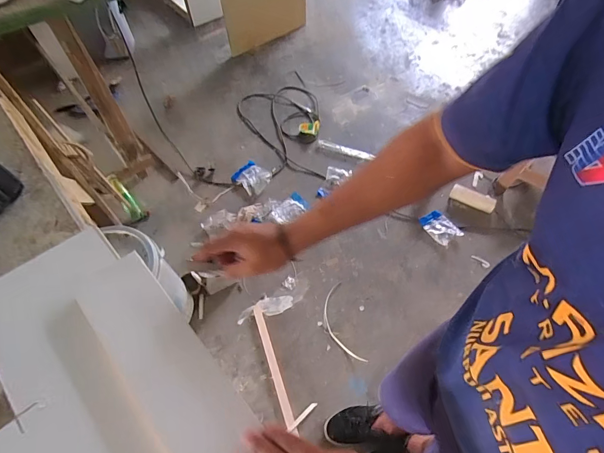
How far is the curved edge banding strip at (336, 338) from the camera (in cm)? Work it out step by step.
Edges: (336, 284), (365, 363)
Actual span: about 31.8 cm
Span in pixels = sqrt((365 - 336)^2 + (363 - 284)^2) = 84 px
Focal length: about 350 px
Distance = focal length * actual span / span in pixels = 350 * 31.8 / 84 = 132.5 cm
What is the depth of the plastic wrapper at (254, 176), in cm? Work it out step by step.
Edges: (239, 168), (265, 189)
Actual span: about 15.8 cm
Span in pixels = sqrt((265 - 239)^2 + (189 - 168)^2) = 33 px
Distance = focal length * actual span / span in pixels = 350 * 15.8 / 33 = 167.6 cm
